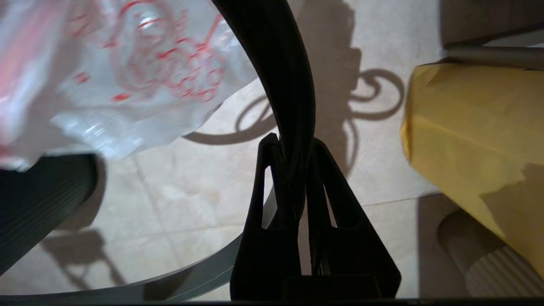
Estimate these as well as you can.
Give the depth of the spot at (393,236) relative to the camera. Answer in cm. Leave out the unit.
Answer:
51.4
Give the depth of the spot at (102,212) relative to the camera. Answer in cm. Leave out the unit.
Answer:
54.4
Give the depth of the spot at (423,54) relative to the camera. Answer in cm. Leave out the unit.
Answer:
38.4
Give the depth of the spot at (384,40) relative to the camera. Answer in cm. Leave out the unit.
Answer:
38.0
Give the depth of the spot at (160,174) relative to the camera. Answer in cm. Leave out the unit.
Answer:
49.7
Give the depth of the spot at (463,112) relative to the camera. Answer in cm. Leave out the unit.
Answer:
30.0
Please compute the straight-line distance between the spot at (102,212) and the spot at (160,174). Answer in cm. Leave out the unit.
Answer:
16.7
